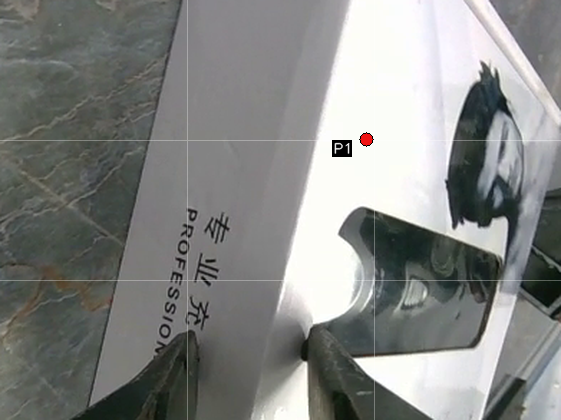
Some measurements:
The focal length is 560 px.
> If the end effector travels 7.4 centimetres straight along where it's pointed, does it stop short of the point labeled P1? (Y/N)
N
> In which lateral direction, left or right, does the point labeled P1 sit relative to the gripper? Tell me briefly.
My answer: right.
